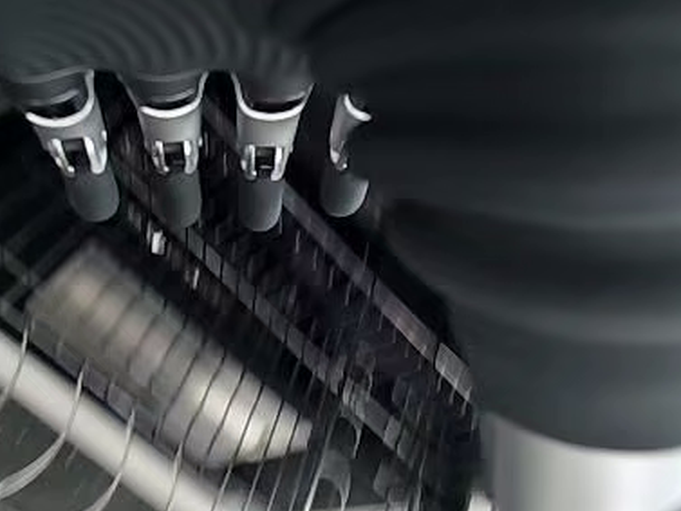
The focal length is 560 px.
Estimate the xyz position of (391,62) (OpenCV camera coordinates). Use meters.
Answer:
(0.005, -0.022, 0.067)

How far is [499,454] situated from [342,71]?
6.5 centimetres

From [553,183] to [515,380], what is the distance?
0.102ft

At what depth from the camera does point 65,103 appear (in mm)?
117

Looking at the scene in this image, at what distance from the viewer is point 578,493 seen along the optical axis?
0.280 feet

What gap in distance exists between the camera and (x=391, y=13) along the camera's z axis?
2.50 inches

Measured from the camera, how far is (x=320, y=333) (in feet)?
1.742

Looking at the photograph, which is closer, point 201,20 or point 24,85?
point 201,20

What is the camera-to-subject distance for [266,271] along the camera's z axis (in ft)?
1.650

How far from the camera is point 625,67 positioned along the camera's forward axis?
55 millimetres

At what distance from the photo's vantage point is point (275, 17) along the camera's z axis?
0.073 m

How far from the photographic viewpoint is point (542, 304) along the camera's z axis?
0.072 metres

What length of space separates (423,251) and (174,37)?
4.8cm

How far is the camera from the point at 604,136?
59 millimetres

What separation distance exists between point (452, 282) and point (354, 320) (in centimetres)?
44.5

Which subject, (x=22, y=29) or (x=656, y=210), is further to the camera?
(x=22, y=29)

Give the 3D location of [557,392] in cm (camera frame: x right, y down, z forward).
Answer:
(2.9, 1.9, 7.9)

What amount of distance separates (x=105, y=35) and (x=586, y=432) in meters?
0.090

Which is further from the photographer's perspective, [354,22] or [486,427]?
[486,427]

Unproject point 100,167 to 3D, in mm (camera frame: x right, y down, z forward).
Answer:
(-65, -24, 148)
